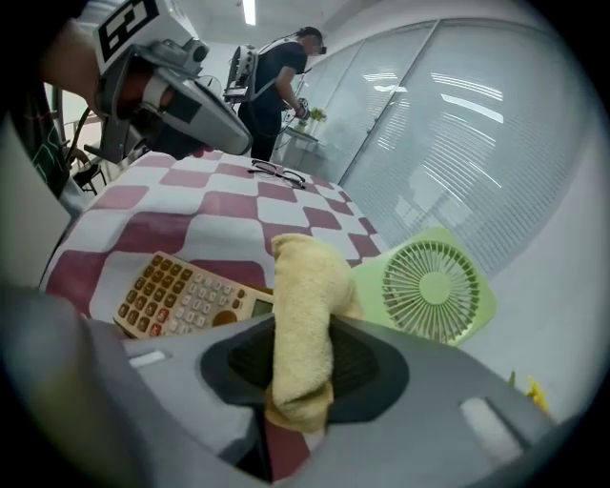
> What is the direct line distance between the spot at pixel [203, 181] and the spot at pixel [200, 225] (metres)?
0.116 metres or so.
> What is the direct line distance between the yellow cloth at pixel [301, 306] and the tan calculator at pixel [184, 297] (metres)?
0.089 metres or so.
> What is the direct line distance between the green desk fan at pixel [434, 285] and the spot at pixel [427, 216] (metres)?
0.624 metres or so.
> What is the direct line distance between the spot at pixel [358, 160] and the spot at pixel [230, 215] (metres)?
1.091 metres or so.
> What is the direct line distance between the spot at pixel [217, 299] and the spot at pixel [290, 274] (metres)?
0.062 metres or so.
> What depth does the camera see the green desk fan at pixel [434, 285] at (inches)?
Maybe 4.7 inches.
